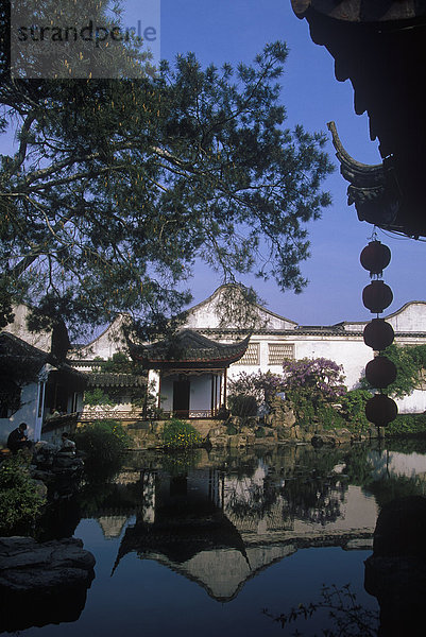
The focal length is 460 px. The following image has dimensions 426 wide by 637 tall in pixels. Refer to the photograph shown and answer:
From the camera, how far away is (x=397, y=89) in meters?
2.34

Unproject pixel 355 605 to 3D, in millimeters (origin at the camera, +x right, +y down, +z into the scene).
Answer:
(1302, 2629, 4168)

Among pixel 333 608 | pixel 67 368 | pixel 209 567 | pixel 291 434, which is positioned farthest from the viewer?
pixel 291 434

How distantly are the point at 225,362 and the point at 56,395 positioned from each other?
754cm

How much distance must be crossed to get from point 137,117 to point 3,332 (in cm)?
1018

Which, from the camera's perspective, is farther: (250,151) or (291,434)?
(291,434)

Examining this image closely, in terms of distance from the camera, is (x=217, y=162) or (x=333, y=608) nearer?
(x=333, y=608)

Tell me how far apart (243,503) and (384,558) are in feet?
13.0

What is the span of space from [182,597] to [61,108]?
18.9 ft

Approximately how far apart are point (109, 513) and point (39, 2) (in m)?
7.69

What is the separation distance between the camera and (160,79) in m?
6.64

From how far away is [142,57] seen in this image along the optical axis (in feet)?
24.1

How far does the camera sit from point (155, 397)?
69.9ft

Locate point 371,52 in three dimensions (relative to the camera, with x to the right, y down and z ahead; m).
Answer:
(0.76, -1.27, 2.18)

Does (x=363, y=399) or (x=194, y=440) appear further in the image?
(x=363, y=399)

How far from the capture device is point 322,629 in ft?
12.3

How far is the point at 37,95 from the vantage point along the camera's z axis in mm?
6141

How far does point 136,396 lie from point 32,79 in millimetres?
18709

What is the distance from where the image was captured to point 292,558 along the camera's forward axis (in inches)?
222

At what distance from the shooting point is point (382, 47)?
2.12m

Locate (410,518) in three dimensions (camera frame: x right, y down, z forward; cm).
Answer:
(237, 240, 547)

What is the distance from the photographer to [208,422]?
1916 centimetres

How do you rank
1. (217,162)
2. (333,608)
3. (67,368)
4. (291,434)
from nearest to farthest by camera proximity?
(333,608), (217,162), (67,368), (291,434)
